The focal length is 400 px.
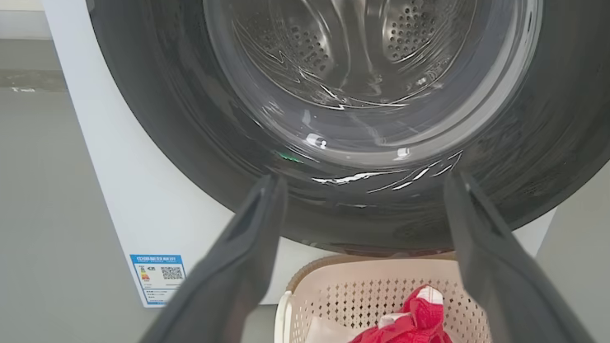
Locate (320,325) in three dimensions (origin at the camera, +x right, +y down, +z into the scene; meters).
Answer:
(0.025, 0.228, 0.608)

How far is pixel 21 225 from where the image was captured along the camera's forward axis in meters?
0.790

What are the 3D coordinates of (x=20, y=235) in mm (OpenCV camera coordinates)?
(-495, 111, 772)

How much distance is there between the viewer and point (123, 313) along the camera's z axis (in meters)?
0.663

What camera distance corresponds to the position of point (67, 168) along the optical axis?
919 mm

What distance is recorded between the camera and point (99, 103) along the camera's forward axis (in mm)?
460

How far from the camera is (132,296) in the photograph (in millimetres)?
689

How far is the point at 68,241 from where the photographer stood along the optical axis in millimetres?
770

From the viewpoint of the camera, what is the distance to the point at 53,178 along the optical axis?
2.930 feet

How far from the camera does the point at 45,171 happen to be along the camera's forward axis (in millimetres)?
907

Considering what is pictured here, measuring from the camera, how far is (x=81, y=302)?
67.6 cm
